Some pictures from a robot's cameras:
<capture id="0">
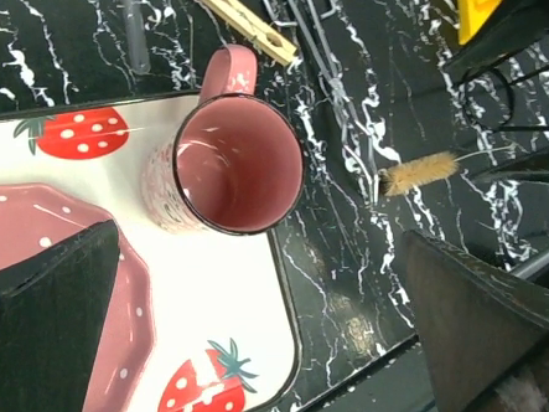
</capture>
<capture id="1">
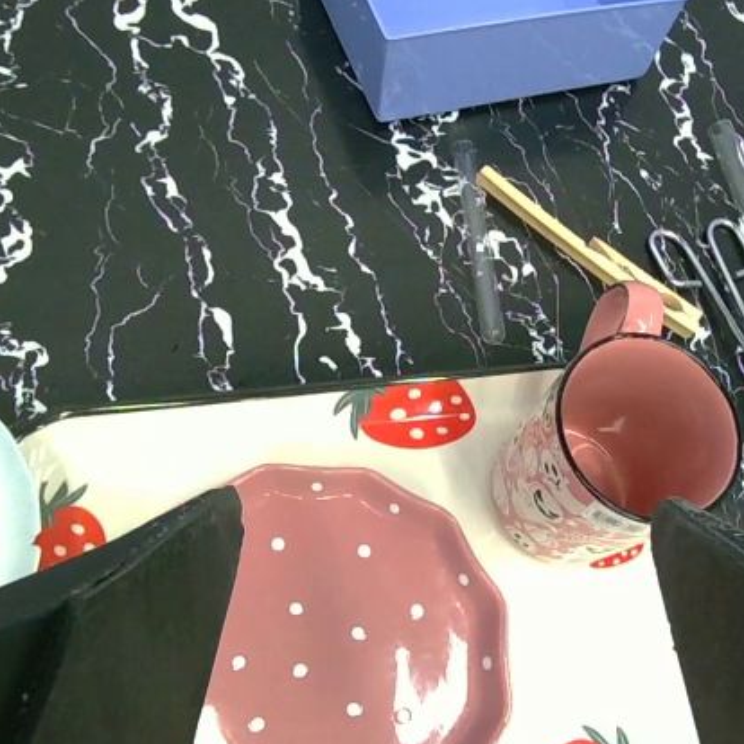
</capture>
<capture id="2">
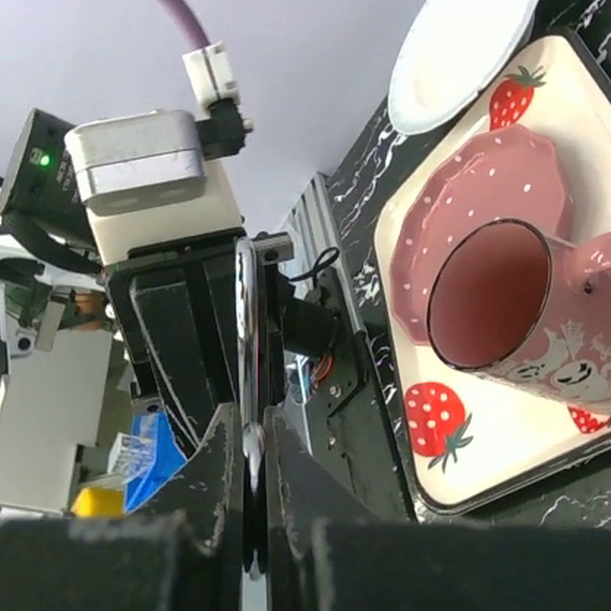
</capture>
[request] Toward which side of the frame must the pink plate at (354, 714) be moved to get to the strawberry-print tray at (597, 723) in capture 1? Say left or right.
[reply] right
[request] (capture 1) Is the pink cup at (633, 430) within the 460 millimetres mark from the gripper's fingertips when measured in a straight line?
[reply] Yes
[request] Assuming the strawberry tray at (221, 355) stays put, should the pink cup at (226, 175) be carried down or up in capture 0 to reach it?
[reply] down
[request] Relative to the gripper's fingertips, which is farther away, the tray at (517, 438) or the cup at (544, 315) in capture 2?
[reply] tray
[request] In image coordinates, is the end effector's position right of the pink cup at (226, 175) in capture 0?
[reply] Yes
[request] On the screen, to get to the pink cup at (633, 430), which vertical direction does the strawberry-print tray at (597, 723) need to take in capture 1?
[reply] up
